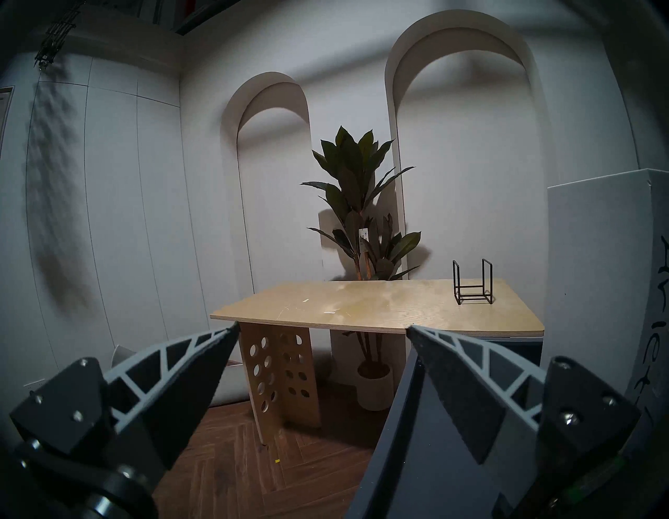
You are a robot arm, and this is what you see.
> If you measured from the camera, would the spot at pixel x=333, y=381 or the spot at pixel x=186, y=326 be closer? Reply in plain English.
The spot at pixel x=333, y=381 is closer to the camera.
> Where along the depth axis is the spot at pixel x=104, y=290, counting from the camera? (Unit: m) Reply in plain English.
Close to 1.4 m.
> Which would the camera see as farther away: the spot at pixel x=230, y=493 or the spot at pixel x=257, y=181? Reply in plain English.
The spot at pixel x=257, y=181 lies farther out.
> Next: the spot at pixel x=254, y=200 or the spot at pixel x=322, y=30, which is closer to the camera? Reply in plain English.
It's the spot at pixel x=322, y=30.
